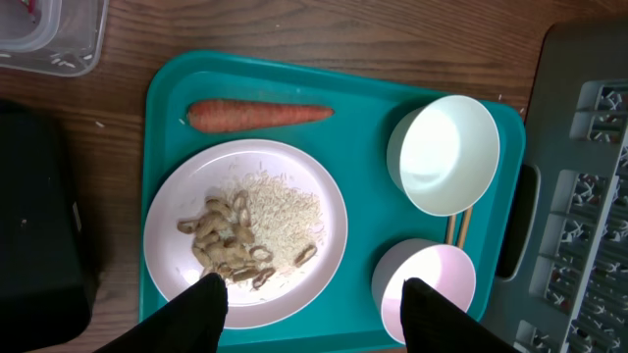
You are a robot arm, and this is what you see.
Depth reading at the surface at 42,29? (Unit: millimetres) 232
Estimate depth: the surface at 558,130. (Unit: millimetres) 358
How far from the camera would you say the surface at 254,149 is? (Unit: millimetres) 289
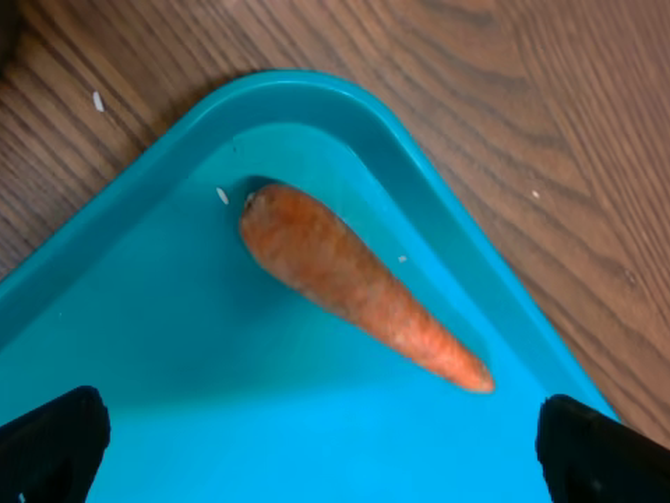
Depth reading at the surface at 374,83? (Unit: millimetres) 167
Estimate depth: the surface at 528,315. (Unit: millimetres) 198
How far from the camera would you say the surface at 635,32 is? (Unit: millimetres) 197
